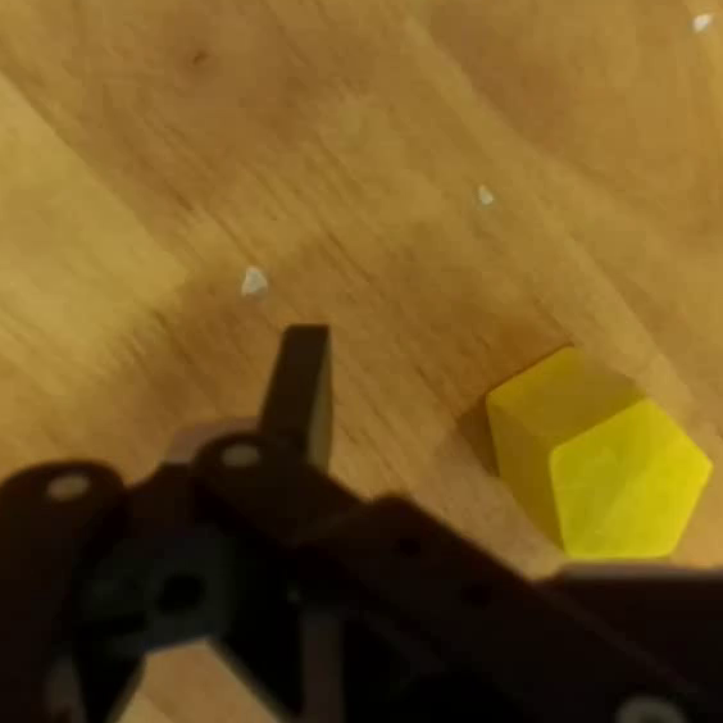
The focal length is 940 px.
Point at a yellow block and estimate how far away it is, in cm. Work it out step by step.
Location: (605, 472)
Edges: (512, 380), (676, 544)
Size in the image = √((676 − 512)² + (544 − 380)²) = 232 px
Physical size ≈ 5.4 cm
Distance from the camera = focal length × physical size / size in the image = 940 × 5.4 / 232 = 21.9 cm
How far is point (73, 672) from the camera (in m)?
0.09
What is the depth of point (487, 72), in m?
0.22
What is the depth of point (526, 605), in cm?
8.2
